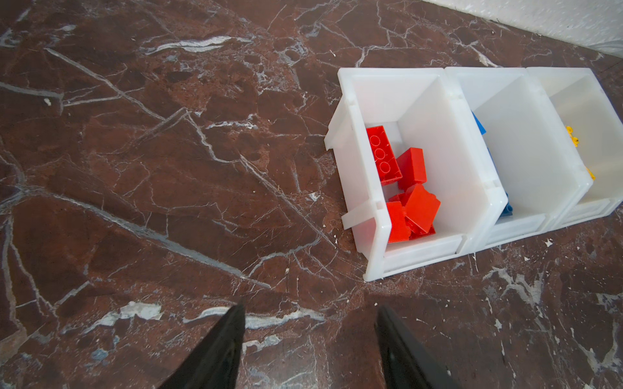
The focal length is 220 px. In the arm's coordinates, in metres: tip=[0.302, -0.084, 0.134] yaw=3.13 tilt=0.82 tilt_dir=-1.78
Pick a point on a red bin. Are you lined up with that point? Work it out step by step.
Red bin: at (438, 151)
Where the gripper would land if lowered vertically: (281, 295)
Gap right in the picture ~ 0.162 m
Gap up in the picture ~ 0.136 m
Picture right, in the arm's axes = (cos(yaw), sin(yaw)) = (cos(3.13), sin(3.13)) = (-1.000, 0.012)
Picture up, in the arm's axes = (-sin(yaw), cos(yaw)) = (-0.012, -1.000)
Move = gap right * picture right + gap up * picture up = 0.162 * (-1.000, 0.012) + 0.136 * (-0.012, -1.000) = (-0.164, -0.134) m
New position = tip + move = (0.302, -0.084) + (-0.164, -0.134) = (0.138, -0.218) m
Distance to move = sqrt((-0.164)**2 + (-0.134)**2) = 0.212 m
Lined up (within 0.02 m)? 0.212 >= 0.02, so no
